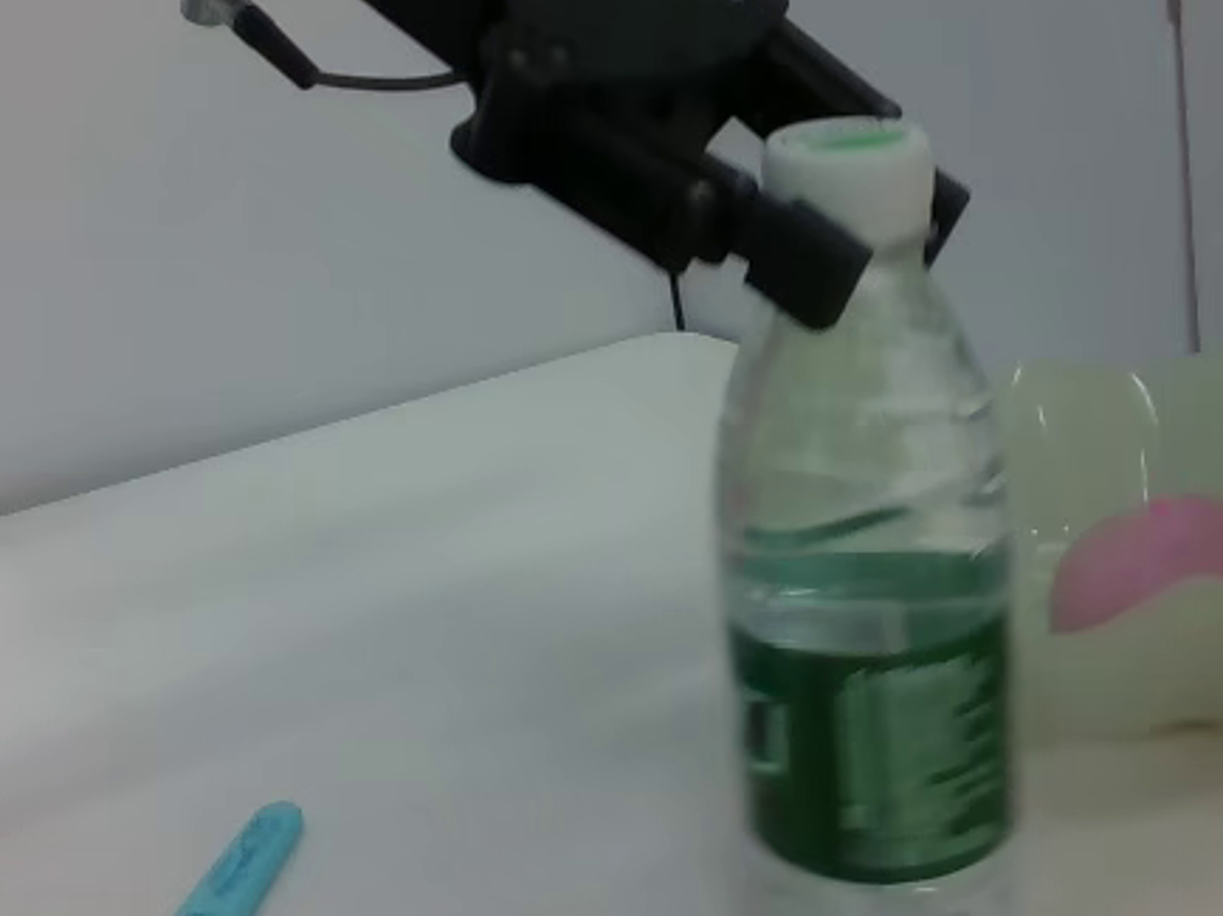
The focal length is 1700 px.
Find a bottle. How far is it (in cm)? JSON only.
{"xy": [863, 460], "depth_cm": 33.2}
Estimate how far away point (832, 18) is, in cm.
77.0
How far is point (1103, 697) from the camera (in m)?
0.434
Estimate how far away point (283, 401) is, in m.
0.881
